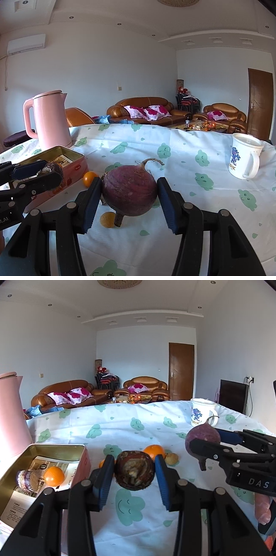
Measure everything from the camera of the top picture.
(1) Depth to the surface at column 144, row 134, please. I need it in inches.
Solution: Looks like 17.8in.
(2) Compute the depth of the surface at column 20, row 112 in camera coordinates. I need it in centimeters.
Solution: Looks like 162.7cm.
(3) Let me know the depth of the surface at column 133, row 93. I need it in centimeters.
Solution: 322.9cm.
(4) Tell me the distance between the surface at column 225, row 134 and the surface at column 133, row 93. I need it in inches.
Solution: The distance is about 121.8in.
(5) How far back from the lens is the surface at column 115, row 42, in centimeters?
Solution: 254.6cm or so.
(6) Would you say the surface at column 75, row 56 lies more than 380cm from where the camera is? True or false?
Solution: false
